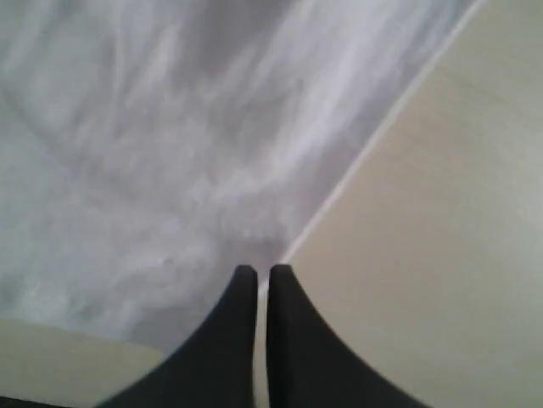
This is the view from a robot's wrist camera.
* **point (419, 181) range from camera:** 17.2 cm.
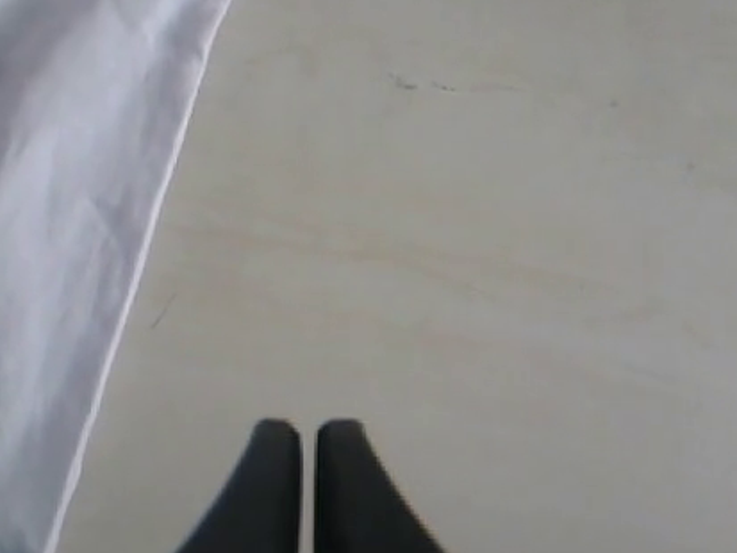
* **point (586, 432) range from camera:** 35.3 cm.
